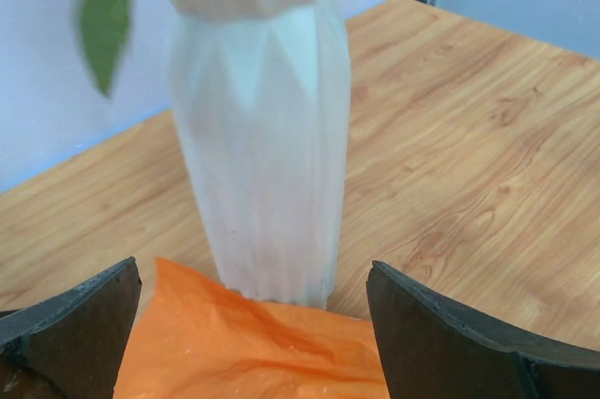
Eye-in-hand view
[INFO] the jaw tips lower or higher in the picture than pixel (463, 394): higher
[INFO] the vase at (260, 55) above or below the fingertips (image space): above
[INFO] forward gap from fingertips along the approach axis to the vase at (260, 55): 5.2 cm
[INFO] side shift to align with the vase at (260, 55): right 0.2 cm
